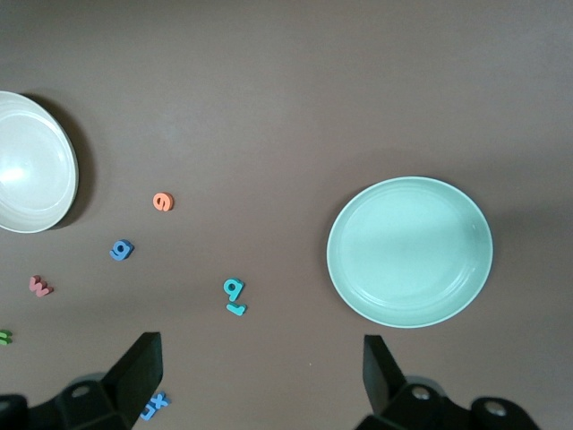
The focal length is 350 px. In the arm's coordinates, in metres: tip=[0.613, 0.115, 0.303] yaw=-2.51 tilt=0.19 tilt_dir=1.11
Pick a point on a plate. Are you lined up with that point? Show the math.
Plate: pixel (410, 245)
Spot straight below the gripper: (317, 215)
Gap right in the picture ≈ 0.120 m
Gap up in the picture ≈ -0.037 m
Picture right, in the arm's axes = (cos(yaw), sin(yaw)) = (cos(-2.51), sin(-2.51)) = (-0.807, -0.590)
Picture up, in the arm's axes = (-sin(yaw), cos(yaw)) = (0.590, -0.807)
Move = gap right × picture right + gap up × picture up = 0.120 × (-0.807, -0.590) + (-0.037) × (0.590, -0.807) = (-0.119, -0.041) m
Goal = tip + move = (0.613, 0.115) + (-0.119, -0.041) = (0.494, 0.074) m
Distance to move = √((-0.119)² + (-0.041)²) = 0.126 m
Lined up (within 0.02 m)? 0.126 ≥ 0.02, so no
